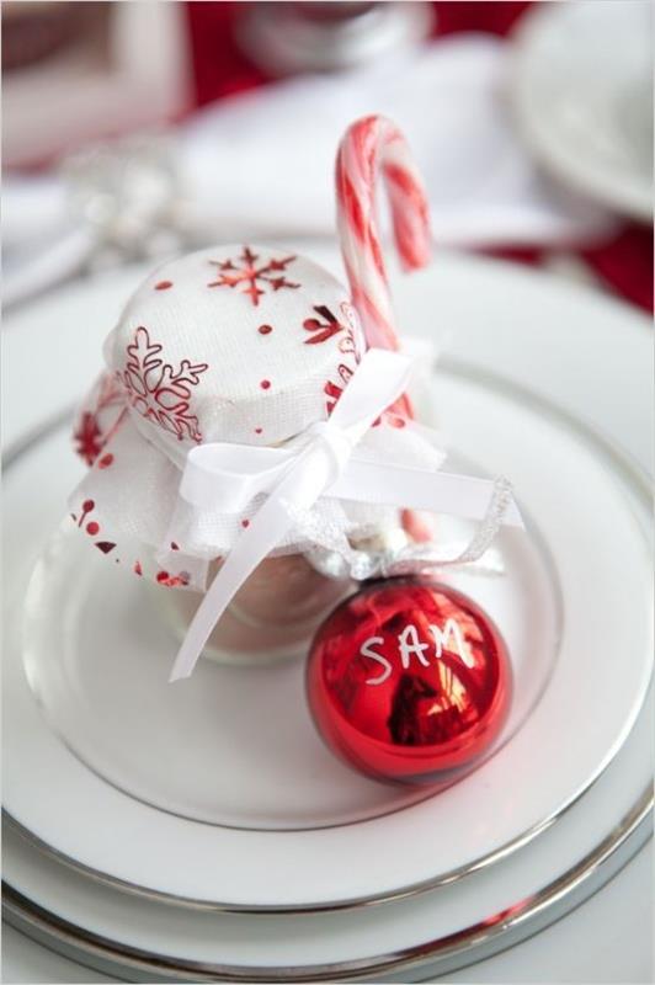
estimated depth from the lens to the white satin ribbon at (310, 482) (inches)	19
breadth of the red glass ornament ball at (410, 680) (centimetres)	6
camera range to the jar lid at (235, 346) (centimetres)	49
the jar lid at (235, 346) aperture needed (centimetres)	7
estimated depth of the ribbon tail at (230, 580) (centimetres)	49
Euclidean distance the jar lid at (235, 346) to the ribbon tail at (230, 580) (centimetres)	6
